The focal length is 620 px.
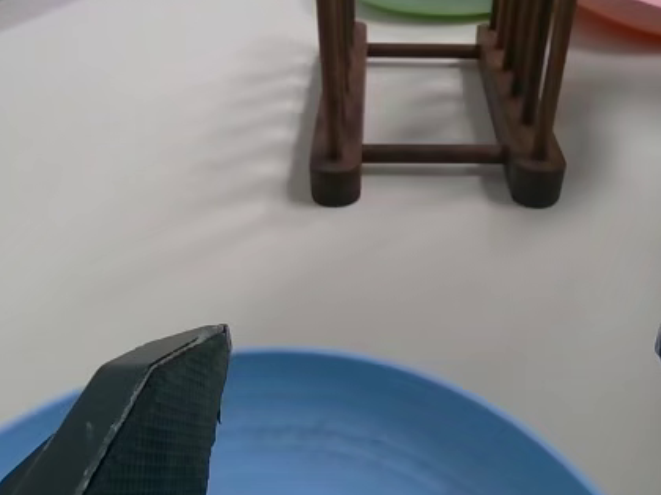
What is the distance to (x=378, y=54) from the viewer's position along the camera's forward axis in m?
0.432

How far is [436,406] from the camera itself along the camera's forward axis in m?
0.170

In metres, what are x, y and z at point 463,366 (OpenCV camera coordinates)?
(0.045, 0.041, 0.207)

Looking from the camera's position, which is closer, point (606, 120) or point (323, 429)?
point (323, 429)

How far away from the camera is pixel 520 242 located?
10.32 inches

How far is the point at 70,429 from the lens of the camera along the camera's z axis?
69mm

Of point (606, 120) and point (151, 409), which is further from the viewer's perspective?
point (606, 120)

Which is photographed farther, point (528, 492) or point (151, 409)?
point (528, 492)

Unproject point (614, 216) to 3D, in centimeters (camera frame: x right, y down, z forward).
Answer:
(12.9, -1.4, 27.5)

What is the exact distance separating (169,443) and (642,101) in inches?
15.13

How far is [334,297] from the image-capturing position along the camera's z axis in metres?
0.238

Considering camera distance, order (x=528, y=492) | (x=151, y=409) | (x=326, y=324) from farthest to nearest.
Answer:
1. (x=326, y=324)
2. (x=528, y=492)
3. (x=151, y=409)

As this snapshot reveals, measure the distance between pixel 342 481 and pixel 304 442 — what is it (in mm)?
16

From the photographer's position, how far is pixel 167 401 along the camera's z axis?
0.078m

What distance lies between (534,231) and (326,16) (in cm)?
13.1

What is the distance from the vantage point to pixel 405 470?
165mm

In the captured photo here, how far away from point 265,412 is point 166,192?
0.158 metres

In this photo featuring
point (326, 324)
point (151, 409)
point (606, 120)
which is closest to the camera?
point (151, 409)

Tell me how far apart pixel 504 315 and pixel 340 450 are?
8.8 cm

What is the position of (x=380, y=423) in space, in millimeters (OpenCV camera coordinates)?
(14, 51, 175)

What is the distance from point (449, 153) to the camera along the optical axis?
30.7 cm

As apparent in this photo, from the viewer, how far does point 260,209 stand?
0.958 feet

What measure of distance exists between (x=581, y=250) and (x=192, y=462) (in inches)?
8.39
